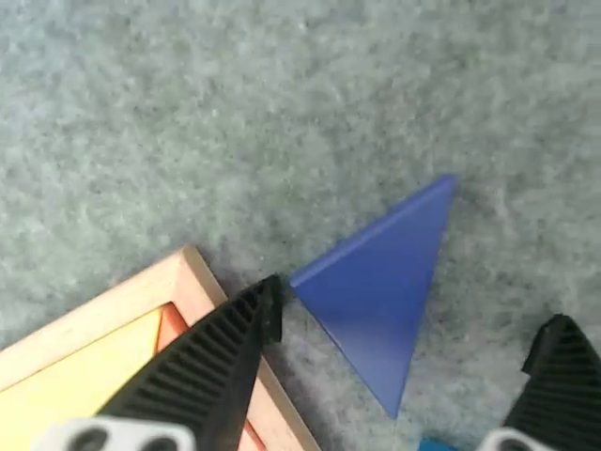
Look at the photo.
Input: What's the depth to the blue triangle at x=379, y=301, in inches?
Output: about 4.6 inches
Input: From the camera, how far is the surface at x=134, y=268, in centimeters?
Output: about 12.9 centimeters
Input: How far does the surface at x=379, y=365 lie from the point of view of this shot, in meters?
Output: about 0.121 meters
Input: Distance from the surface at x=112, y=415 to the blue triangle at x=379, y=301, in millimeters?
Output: about 69 millimeters
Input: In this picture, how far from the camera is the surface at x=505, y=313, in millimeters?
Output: about 118 millimeters
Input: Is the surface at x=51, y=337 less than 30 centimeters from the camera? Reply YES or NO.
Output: YES
